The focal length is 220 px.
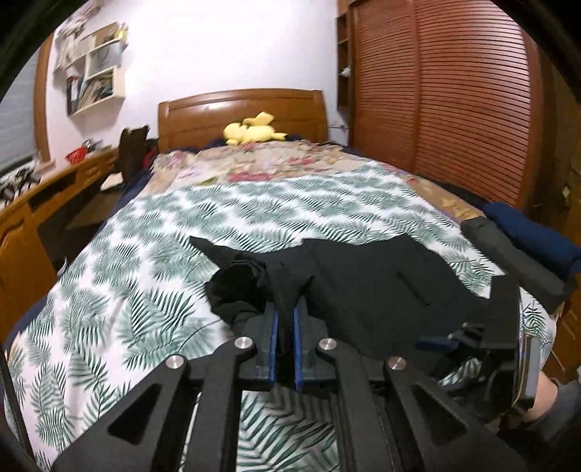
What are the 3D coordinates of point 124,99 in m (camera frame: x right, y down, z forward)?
(-1.409, -1.224, 1.225)

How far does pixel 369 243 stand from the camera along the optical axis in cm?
48.3

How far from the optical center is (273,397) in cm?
20.8

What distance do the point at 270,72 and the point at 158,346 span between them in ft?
6.692

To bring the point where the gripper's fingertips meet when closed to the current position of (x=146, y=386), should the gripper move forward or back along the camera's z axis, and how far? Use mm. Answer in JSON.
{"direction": "back", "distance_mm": 77}

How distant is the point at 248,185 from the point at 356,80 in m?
1.303

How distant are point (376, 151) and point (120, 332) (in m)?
1.605

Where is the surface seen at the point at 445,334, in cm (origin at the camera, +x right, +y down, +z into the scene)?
(22.3, 13.1, 24.1)

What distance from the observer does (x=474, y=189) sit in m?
0.704

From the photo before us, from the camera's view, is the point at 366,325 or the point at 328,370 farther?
the point at 366,325

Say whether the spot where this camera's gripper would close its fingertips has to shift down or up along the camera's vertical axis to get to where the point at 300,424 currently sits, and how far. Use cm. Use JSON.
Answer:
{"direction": "down", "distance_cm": 15.6}

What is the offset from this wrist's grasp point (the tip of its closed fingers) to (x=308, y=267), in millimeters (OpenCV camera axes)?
(34, 10, 261)

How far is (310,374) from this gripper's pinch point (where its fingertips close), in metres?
0.061

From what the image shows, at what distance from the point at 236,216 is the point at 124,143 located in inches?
34.68

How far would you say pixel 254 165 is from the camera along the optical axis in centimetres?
121.8

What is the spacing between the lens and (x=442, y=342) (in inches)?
7.93

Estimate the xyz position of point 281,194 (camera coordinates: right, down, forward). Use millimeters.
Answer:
(-24, -165, 767)

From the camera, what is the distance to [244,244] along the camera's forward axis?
0.506 meters

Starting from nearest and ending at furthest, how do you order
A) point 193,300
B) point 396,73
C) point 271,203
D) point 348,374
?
point 348,374 < point 193,300 < point 271,203 < point 396,73

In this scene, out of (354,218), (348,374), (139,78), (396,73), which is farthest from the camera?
(139,78)

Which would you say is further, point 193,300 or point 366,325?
point 193,300

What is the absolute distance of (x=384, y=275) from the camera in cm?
35.8

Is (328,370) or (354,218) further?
(354,218)

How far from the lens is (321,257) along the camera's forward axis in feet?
1.337

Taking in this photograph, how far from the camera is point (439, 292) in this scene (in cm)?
30.6

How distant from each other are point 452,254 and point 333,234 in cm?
31.4

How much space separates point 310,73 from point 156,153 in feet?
4.865
